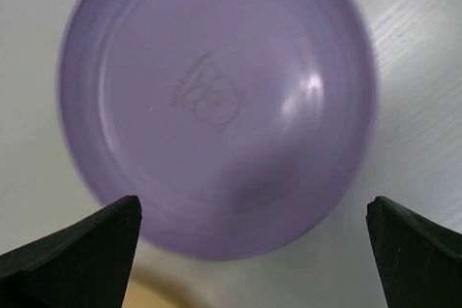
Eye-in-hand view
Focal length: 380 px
### Tell me how much farther the gripper must advance to line up with the purple plate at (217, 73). In cm, please.
11.1 cm.

### Give the horizontal offset in the image from the fingertips to the purple plate. In cm, please.
Left 2.3 cm.

